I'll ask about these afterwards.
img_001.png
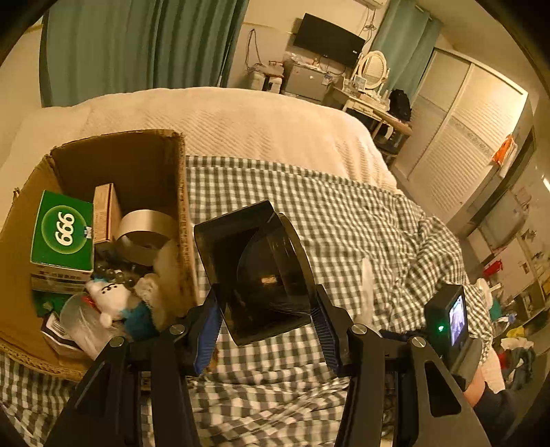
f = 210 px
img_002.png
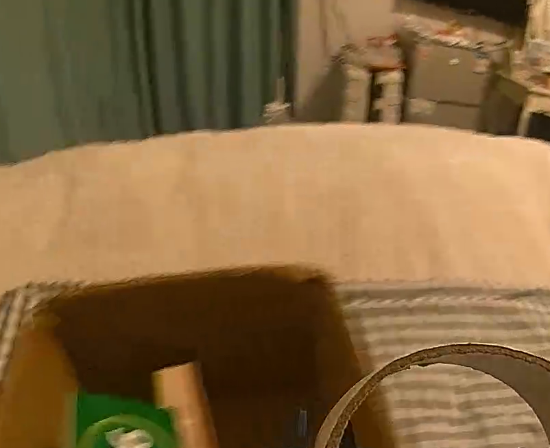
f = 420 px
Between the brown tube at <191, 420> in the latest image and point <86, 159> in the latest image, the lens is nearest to the brown tube at <191, 420> in the latest image.
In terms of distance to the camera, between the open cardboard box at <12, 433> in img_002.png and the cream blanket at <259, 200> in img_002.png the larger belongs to the cream blanket.
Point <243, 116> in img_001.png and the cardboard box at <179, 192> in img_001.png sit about 38.8cm from each other.
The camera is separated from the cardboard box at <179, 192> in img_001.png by 16.8cm.
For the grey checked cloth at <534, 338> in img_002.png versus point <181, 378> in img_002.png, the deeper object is the grey checked cloth at <534, 338> in img_002.png.
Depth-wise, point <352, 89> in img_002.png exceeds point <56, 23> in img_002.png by 54.5cm.
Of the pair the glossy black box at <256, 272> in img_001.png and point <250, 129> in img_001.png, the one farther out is point <250, 129> in img_001.png.
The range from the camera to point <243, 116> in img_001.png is 46.1cm.
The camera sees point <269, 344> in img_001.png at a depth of 23.7cm.
